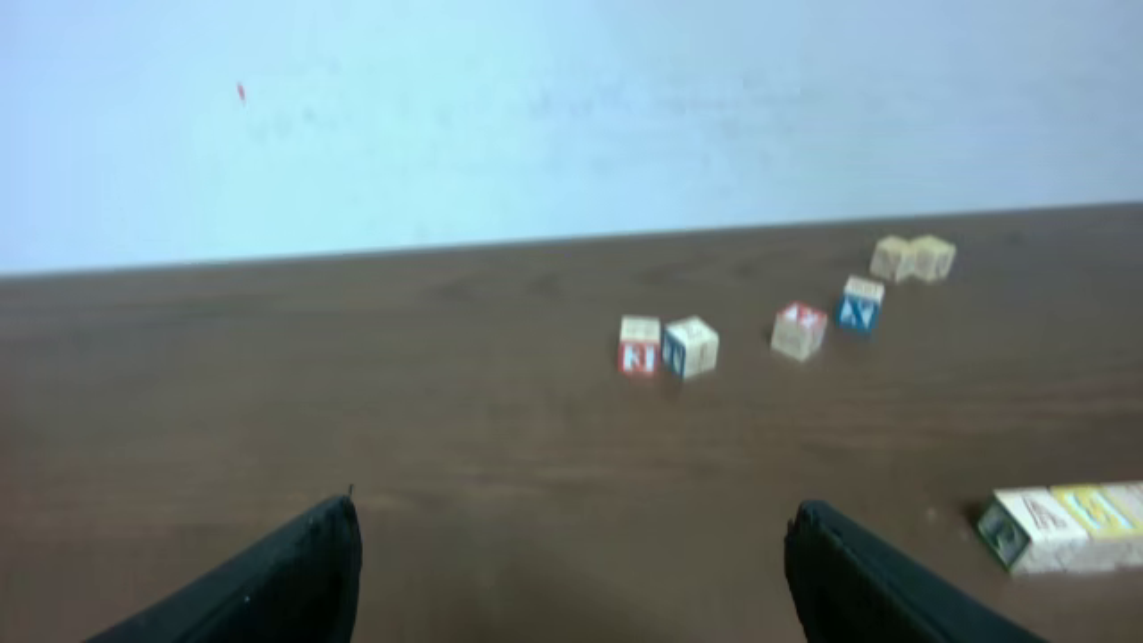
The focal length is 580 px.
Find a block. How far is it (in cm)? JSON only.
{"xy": [799, 322], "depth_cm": 43.9}
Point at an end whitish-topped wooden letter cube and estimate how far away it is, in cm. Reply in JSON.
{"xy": [640, 336], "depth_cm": 43.0}
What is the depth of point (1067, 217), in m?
0.687
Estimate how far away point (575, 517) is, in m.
0.328
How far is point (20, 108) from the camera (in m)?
0.489
